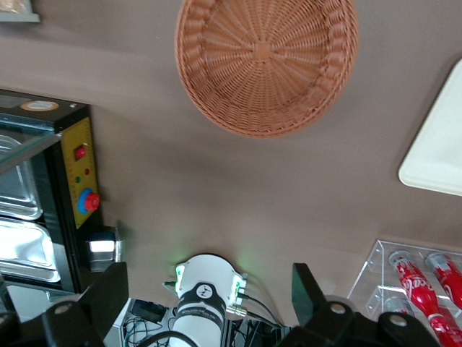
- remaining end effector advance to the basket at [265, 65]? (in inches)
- around 14.9 in
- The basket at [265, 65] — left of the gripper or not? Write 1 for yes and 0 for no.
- 0
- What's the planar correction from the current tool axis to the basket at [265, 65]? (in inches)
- right 2.9 in; up 7.6 in
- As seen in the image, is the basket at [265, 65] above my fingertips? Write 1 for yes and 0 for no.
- 1
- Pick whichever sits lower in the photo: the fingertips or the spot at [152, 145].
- the fingertips
